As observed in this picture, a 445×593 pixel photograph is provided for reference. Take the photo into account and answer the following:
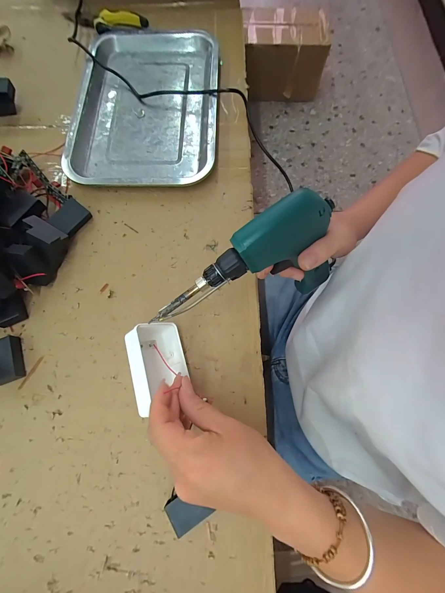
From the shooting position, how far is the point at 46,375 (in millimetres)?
292

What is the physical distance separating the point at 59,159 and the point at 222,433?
0.43 metres

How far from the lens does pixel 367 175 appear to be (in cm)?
138.6

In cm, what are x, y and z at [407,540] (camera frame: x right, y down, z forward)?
(14.9, 19.7, 20.6)

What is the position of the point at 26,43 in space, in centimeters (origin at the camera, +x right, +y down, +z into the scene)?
(-35.6, -45.8, 46.2)

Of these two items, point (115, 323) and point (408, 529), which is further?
point (115, 323)

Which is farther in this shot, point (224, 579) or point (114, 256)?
point (114, 256)

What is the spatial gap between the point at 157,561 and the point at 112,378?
0.18 metres

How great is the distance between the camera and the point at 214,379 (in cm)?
28.8

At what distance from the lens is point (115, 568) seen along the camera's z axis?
0.24 meters

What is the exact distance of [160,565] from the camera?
24.0 centimetres

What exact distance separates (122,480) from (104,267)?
24.1 centimetres

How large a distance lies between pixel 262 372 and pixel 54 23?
2.323ft

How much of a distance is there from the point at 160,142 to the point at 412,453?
17.68 inches

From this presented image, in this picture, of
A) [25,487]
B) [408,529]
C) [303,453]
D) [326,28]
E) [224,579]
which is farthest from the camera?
[326,28]

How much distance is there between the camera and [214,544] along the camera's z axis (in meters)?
0.25

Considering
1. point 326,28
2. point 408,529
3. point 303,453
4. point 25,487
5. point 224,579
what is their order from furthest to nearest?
point 326,28 > point 303,453 > point 25,487 > point 224,579 > point 408,529

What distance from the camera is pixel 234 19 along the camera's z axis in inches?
19.31

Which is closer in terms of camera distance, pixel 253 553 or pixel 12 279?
pixel 253 553

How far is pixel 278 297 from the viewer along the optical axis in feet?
1.47

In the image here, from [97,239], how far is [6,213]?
0.11 meters

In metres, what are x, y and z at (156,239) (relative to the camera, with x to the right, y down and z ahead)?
(-0.087, -0.076, 0.339)

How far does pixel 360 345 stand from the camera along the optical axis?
0.659 ft
